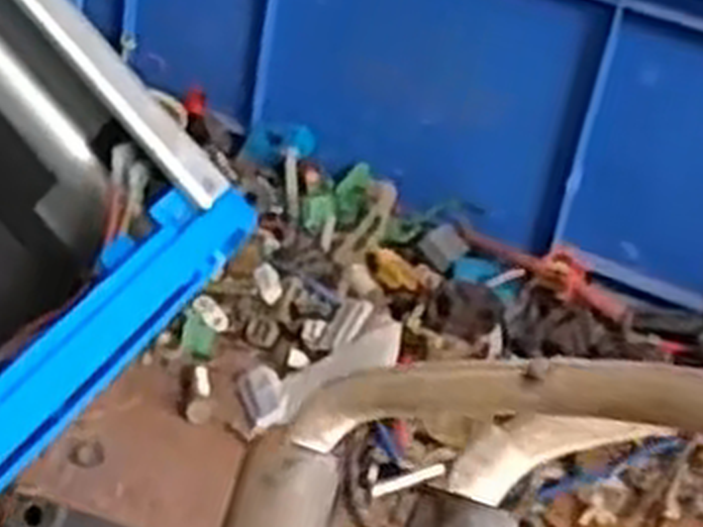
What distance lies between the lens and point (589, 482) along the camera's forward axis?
2.097 ft

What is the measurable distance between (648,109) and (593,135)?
3.1 cm

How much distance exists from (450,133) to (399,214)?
52 millimetres

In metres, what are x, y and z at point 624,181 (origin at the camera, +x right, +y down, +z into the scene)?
(0.134, -0.042, 0.720)

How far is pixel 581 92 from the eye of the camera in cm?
70.2

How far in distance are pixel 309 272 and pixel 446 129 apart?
113 mm

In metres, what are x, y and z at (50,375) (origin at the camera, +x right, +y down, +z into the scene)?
(-0.105, 0.039, 0.486)

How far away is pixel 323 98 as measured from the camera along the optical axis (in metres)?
0.782

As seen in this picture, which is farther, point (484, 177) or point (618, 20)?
point (484, 177)

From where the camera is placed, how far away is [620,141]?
0.709m

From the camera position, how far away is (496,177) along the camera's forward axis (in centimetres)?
75.2

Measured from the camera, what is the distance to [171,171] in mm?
572

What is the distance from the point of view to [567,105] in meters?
0.709

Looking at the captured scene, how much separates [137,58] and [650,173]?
0.962 feet

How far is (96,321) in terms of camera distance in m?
0.510

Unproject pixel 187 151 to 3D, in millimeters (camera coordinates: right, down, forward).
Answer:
(-68, -46, 576)

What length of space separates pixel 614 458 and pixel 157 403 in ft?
0.673

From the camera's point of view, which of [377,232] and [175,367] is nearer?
[175,367]

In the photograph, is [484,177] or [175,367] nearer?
[175,367]

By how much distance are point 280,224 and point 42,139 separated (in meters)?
0.178

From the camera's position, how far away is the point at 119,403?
64.0cm
